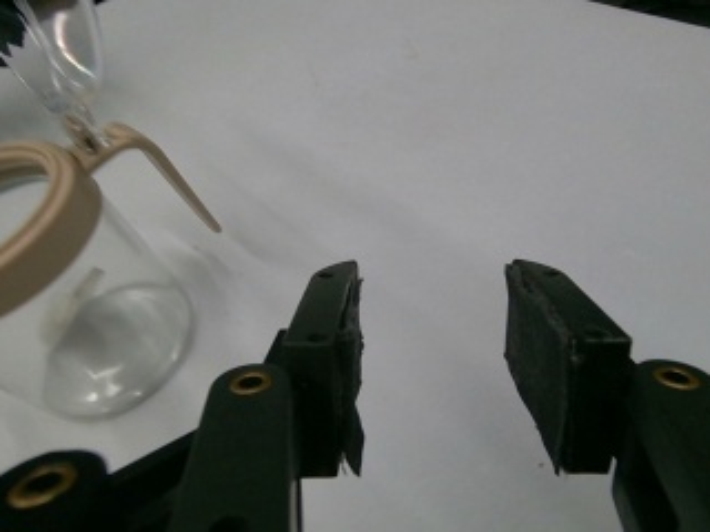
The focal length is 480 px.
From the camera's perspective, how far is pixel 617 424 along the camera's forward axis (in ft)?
0.228

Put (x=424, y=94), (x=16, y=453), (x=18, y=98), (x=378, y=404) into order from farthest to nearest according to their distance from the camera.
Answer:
(x=18, y=98)
(x=424, y=94)
(x=16, y=453)
(x=378, y=404)

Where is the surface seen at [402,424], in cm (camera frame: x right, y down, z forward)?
(1.9, 6.2, 18.8)

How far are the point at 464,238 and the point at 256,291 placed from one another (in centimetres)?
10.7

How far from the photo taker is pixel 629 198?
0.229 meters

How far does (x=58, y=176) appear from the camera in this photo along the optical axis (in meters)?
0.172

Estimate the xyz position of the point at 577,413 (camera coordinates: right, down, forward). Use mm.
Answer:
(34, 22, 71)

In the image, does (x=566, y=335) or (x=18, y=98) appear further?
(x=18, y=98)

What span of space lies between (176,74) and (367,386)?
1.040ft

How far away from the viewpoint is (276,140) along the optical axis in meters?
0.315

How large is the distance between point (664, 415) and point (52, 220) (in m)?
0.173

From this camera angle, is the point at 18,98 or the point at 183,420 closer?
the point at 183,420

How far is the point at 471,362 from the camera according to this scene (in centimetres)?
19.6

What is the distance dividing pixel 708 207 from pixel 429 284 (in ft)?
0.459

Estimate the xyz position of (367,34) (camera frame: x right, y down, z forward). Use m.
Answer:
(0.010, -0.181, 0.375)

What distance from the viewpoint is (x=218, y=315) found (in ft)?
0.787

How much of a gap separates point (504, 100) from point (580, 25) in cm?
10.3

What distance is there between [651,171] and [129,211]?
11.64 inches

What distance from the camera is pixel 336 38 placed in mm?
379

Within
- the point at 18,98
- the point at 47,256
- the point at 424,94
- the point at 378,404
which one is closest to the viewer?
the point at 47,256

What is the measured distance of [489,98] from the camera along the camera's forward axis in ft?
0.980

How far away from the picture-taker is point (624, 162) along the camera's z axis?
24.5 centimetres

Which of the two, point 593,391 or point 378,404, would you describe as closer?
point 593,391
